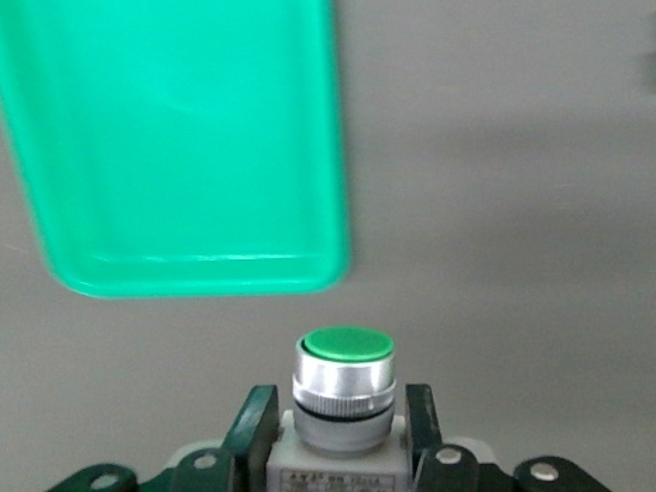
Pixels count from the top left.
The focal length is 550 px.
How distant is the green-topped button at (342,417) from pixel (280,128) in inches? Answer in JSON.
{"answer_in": 13.9}
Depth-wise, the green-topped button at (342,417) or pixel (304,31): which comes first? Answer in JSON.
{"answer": "green-topped button at (342,417)"}
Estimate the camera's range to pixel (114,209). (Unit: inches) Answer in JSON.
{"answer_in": 20.1}
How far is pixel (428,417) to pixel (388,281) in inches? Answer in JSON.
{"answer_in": 14.9}
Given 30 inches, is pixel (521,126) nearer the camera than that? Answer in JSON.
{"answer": true}
